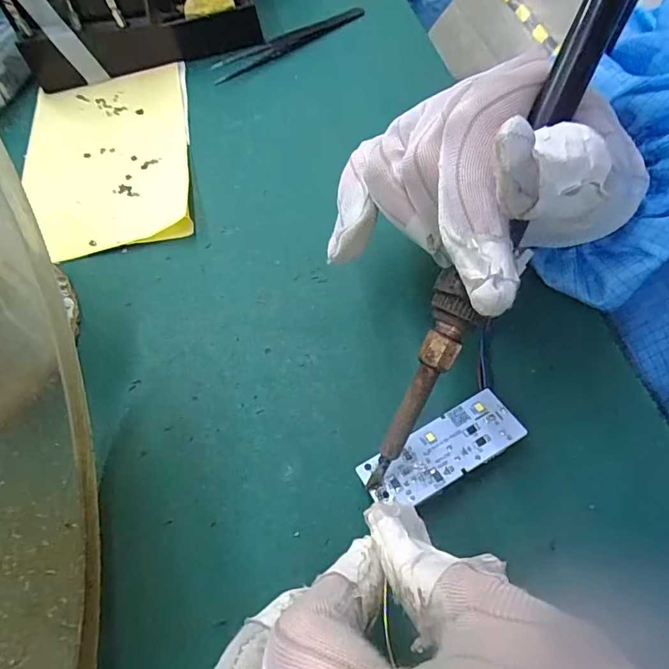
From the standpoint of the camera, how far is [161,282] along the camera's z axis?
0.253 meters

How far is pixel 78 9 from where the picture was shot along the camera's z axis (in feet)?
1.064

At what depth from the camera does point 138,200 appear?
0.929 feet

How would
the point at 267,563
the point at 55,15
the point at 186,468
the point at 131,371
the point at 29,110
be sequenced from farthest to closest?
the point at 29,110 → the point at 55,15 → the point at 131,371 → the point at 186,468 → the point at 267,563

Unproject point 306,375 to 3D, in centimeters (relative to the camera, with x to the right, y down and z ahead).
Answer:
(-1.3, 1.8, 21.9)

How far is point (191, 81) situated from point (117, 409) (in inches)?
9.79

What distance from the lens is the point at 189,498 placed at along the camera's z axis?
0.643ft

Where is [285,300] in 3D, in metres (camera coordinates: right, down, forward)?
(-0.025, -0.017, 0.241)

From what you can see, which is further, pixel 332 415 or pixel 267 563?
pixel 332 415

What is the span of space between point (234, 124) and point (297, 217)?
9.8cm

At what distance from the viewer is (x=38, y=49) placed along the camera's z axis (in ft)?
1.076

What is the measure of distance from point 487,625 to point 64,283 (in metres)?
0.246

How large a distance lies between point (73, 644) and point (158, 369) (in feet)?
0.365

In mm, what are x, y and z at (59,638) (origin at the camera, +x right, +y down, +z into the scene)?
(-86, 95, 150)

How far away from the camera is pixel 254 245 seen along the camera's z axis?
0.261m

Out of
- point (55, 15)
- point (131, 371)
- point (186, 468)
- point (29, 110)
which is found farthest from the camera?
point (29, 110)

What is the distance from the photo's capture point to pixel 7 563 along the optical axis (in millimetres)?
157

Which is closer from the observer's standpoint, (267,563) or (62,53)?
(267,563)

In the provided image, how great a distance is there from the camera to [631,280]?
210 millimetres

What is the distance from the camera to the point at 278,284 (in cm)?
24.7

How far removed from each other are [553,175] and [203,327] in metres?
0.166

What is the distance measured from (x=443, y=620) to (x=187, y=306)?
184mm
